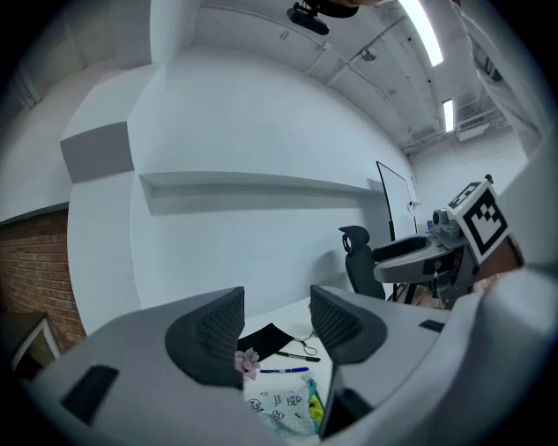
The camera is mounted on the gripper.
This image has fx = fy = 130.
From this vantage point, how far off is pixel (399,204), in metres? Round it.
1.13
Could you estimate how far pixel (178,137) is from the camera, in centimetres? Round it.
47
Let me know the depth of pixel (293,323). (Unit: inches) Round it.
20
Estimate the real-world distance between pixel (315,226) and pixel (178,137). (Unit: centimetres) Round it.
97
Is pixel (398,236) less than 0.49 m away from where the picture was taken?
No
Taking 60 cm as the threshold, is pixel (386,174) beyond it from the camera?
Yes
